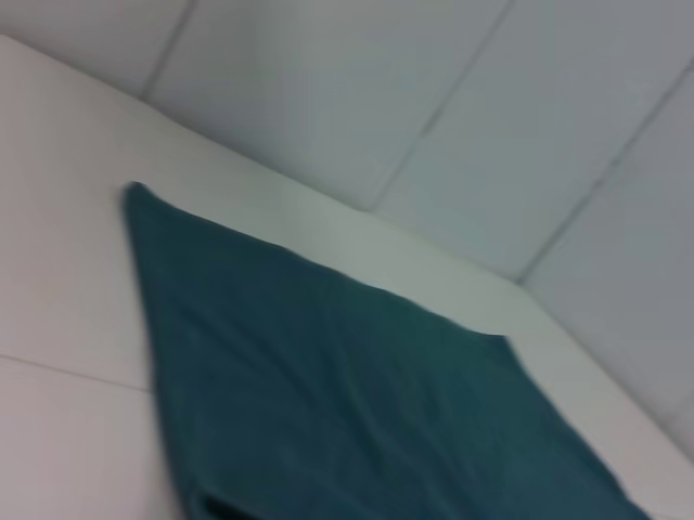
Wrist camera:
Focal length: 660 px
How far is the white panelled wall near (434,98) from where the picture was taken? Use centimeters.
Looks like 100.1 centimeters.
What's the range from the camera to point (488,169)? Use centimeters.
I'd estimate 109.6 centimeters.
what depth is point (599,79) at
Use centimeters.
Close to 107.3 centimeters.
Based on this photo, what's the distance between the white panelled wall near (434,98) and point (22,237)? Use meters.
About 0.700 meters, straight-line.
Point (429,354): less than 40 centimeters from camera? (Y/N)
N
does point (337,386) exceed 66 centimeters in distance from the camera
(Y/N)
N
